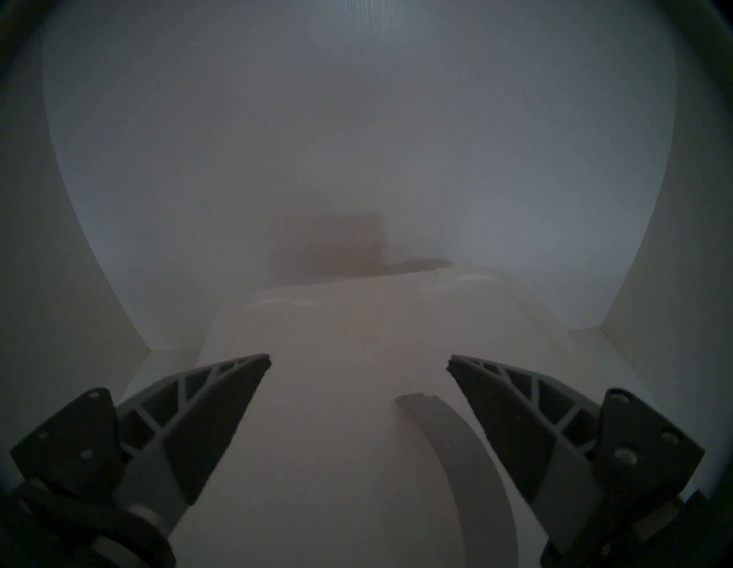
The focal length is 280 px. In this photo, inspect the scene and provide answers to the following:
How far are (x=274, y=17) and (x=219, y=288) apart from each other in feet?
1.25

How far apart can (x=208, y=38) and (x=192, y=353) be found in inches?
20.35

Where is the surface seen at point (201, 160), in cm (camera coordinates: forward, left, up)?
(33.4, 20.7, 15.4)

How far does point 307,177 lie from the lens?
35.5cm

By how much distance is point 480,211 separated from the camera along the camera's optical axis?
38.8 centimetres

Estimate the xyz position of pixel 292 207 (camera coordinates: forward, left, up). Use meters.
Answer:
(0.378, 0.096, 0.099)

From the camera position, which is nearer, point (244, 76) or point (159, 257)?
point (244, 76)

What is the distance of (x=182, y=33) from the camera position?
0.24 meters

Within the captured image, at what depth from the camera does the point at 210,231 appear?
391 millimetres

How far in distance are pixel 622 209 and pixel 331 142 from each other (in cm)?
46.8

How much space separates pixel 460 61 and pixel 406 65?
0.06 meters

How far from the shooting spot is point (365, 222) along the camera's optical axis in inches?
15.47

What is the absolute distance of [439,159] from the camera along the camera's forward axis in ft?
1.14

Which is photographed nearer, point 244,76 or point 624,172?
point 244,76

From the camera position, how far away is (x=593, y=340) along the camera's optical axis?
1.672ft

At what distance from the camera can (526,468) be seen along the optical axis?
65mm

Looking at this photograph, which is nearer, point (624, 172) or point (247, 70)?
point (247, 70)
